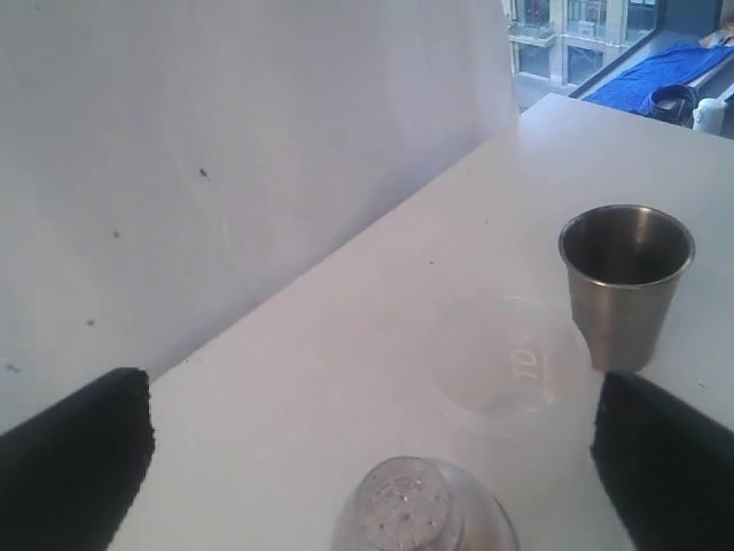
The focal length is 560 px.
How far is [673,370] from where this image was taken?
17.94 inches

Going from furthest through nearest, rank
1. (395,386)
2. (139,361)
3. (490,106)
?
(490,106) → (139,361) → (395,386)

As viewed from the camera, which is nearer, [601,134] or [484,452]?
[484,452]

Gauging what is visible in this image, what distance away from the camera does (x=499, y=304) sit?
0.382m

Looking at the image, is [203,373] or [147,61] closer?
[147,61]

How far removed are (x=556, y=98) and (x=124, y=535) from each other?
0.741m

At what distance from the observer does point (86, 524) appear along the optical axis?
95 millimetres

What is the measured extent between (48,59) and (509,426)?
16.35 inches

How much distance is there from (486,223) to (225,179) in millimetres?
295

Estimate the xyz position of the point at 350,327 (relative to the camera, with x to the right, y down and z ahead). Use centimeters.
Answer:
(-1.6, 7.9, 57.3)

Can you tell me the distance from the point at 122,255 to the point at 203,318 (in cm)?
11.7

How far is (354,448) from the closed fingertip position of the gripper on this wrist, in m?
0.373

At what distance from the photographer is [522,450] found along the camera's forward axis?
16.86 inches

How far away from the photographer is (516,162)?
72.5cm

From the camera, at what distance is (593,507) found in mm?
394

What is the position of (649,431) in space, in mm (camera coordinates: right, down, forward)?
(50, 32, 100)

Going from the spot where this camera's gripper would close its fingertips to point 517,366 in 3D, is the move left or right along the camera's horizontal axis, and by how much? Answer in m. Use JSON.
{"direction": "right", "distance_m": 0.112}

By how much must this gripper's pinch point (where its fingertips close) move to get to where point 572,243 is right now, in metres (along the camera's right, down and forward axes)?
(0.156, -0.037, 0.313)

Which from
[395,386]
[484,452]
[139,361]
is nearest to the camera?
[484,452]

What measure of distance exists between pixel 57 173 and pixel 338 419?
30.8 cm

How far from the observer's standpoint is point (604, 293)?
1.280 feet

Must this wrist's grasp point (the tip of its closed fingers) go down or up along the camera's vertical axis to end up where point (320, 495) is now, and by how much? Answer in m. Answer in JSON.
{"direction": "down", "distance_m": 0.160}

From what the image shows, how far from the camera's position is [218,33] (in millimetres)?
499

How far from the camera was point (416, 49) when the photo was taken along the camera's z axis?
25.57 inches

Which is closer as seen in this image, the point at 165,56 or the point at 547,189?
the point at 165,56

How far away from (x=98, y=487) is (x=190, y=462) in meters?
0.436

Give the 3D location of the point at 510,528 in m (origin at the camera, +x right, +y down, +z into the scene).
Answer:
(0.101, 0.193, 0.396)
